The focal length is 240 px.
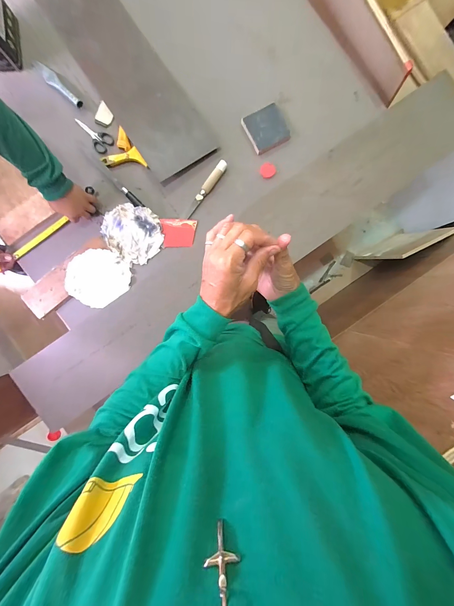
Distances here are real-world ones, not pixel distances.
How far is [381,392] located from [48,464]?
0.577m

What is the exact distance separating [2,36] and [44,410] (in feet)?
3.531

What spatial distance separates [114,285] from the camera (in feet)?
2.432

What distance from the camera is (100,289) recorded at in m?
0.740

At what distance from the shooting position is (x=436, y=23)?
1235 millimetres

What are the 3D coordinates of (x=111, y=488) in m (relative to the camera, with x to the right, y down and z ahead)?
(-0.092, 0.147, 0.192)

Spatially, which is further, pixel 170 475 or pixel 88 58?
pixel 88 58

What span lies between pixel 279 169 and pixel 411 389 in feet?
2.204

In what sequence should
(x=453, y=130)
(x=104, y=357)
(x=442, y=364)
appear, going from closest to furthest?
(x=442, y=364) → (x=104, y=357) → (x=453, y=130)

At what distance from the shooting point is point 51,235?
2.467ft

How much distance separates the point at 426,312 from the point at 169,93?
3.366 ft

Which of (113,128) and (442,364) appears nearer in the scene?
(442,364)

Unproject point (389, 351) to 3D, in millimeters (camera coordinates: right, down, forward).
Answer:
(411, 122, 610)

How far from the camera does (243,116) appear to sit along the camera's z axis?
2.526 feet

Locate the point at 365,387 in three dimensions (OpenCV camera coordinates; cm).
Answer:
(31.4, 19.0, 54.7)

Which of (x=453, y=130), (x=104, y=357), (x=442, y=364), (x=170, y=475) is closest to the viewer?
(x=170, y=475)

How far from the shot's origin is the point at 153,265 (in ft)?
2.490

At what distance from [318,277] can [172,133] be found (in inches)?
40.74

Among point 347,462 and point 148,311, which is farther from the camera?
point 148,311

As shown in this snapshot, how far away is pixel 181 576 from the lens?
0.424 ft

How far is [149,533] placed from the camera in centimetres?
14.6

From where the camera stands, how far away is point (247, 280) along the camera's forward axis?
12.05 inches

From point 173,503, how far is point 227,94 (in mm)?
1032
